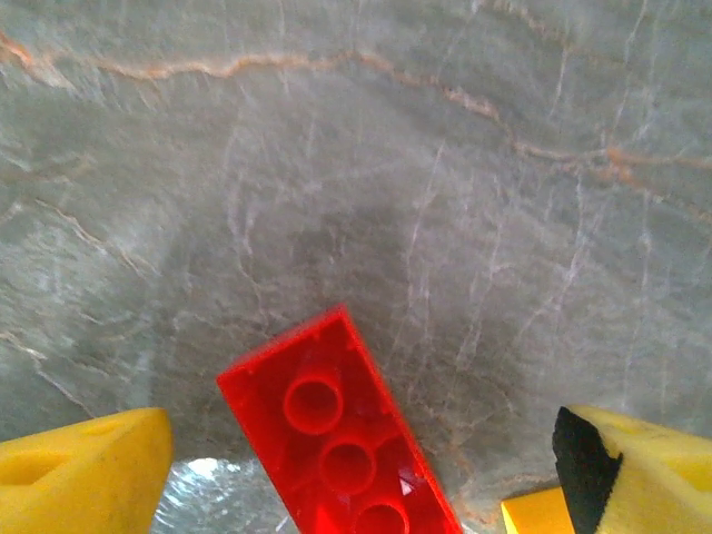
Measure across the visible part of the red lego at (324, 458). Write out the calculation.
Actual size ≈ 3.3 cm
Endpoints: (275, 485), (401, 417)
Apparent size = √((401 - 275)² + (485 - 417)²) = 143 px
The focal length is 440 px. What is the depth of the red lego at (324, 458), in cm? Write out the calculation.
Distance = focal length · actual size / apparent size = 440 · 3.3 / 143 = 10.2 cm
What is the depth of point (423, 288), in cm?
11.7
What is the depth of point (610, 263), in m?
0.118
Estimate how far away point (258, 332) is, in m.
0.117
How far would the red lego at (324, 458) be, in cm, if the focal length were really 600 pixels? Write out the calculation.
Distance = focal length · actual size / apparent size = 600 · 3.3 / 143 = 13.8 cm
